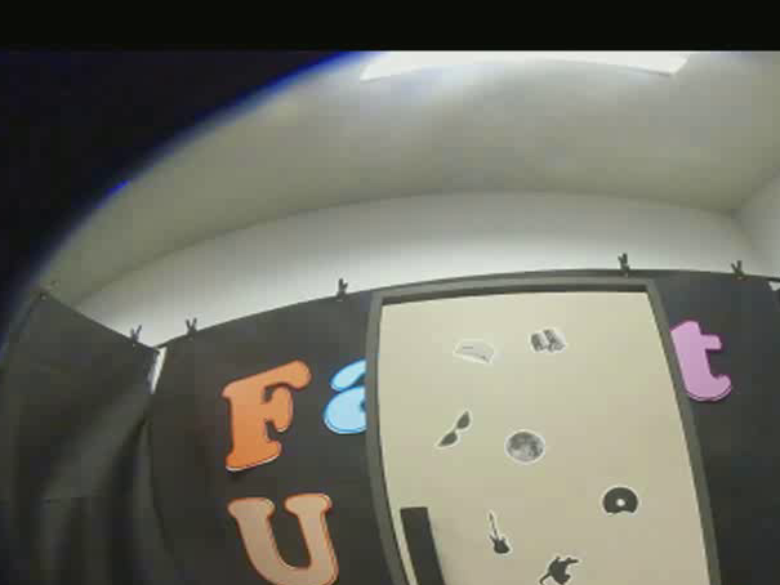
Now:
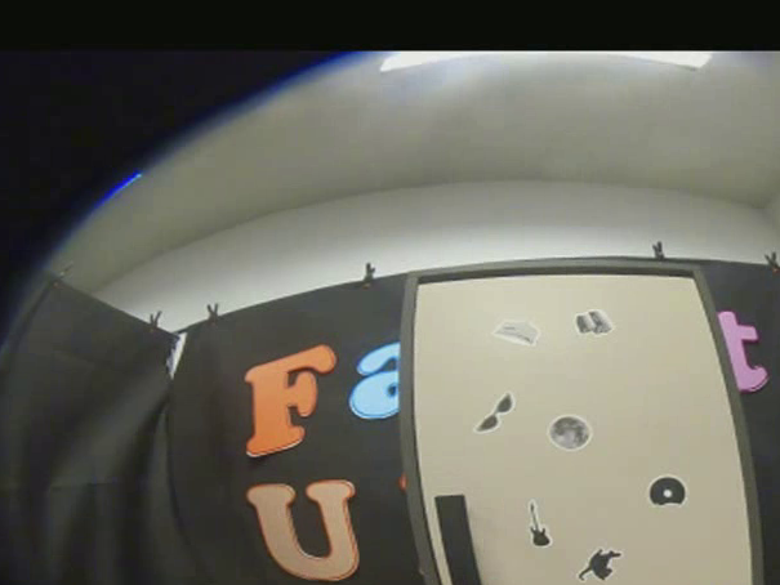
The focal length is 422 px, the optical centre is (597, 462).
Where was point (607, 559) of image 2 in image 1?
[565, 566]
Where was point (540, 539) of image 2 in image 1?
[500, 547]
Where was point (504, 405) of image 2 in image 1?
[463, 422]
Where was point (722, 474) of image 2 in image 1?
[675, 483]
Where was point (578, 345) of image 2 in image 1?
[532, 363]
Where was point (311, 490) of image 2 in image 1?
[289, 503]
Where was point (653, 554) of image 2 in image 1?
[609, 561]
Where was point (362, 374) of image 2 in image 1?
[336, 389]
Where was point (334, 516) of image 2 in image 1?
[312, 527]
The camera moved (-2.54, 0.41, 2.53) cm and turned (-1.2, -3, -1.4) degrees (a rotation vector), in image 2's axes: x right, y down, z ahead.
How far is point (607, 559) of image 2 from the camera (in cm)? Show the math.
In image 1: (565, 566)
Lens distortion: too large to triangulate
Estimated depth ~ 44.2 cm
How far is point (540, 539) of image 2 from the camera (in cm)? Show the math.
In image 1: (500, 547)
Lens distortion: too large to triangulate
Estimated depth ~ 43.0 cm
